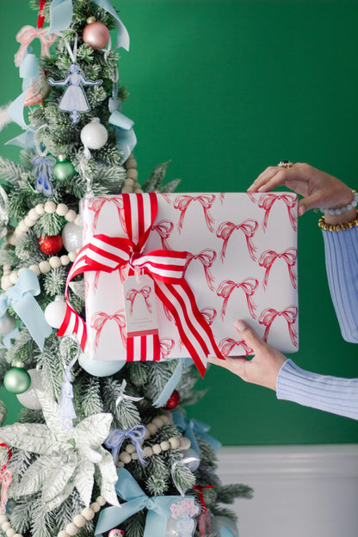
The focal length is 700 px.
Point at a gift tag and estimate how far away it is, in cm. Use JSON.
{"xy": [139, 305], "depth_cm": 129.3}
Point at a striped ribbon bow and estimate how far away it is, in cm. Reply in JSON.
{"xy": [157, 272], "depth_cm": 127.5}
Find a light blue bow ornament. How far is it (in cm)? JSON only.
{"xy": [136, 506], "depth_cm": 151.0}
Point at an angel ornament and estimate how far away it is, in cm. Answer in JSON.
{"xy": [74, 92], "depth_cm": 143.0}
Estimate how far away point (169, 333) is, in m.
1.338
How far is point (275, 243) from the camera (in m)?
1.358
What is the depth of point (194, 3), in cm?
192.8
